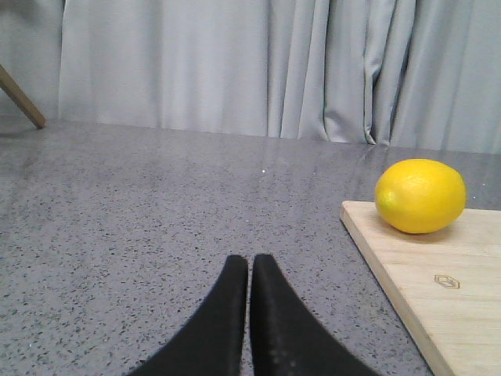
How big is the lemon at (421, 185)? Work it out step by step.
Real size ≈ 6.4 cm
Opposite edges: (421, 159), (421, 233)
Size in the image = 233 - 159 = 74 px
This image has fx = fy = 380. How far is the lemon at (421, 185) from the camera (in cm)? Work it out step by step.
Distance from the camera = focal length × real size / size in the image = 380 × 6.4 / 74 = 32.9 cm
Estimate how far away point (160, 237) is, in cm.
33.7
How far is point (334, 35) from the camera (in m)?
0.668
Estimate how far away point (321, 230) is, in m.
0.377
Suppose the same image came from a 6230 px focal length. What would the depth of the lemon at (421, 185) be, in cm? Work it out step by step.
Distance from the camera = focal length × real size / size in the image = 6230 × 6.4 / 74 = 538.8 cm
